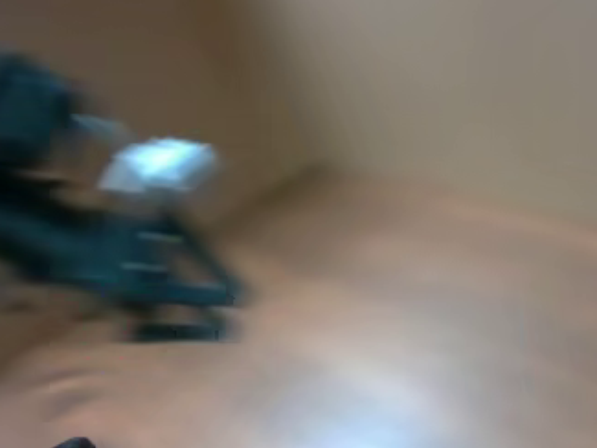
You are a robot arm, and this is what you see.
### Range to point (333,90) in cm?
106.6 cm

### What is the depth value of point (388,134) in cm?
101.4 cm

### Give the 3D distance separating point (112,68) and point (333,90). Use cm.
35.4 cm

